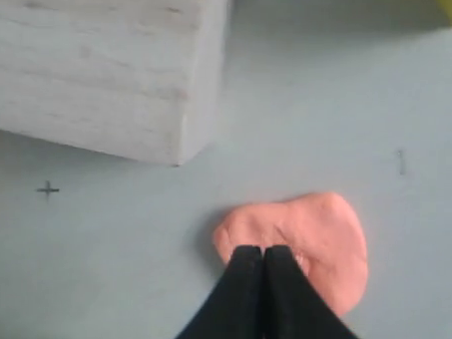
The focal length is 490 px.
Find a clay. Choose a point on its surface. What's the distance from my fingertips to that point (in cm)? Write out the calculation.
Where the fingertips would meet: pixel (265, 282), depth ≈ 12.0 cm
Clay: pixel (318, 224), depth ≈ 20.3 cm
Forward = object depth - fingertip depth = 20.3 - 12.0 = 8.3 cm
Right of the fingertips ≈ 2.3 cm
Down from the fingertips ≈ 0.0 cm
Total distance = √(forward² + right² + down²) = √(8.3² + 2.3² + 0.0²) = 8.6 cm
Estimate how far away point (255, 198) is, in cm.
21.1
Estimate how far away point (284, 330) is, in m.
0.080
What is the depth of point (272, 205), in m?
0.208
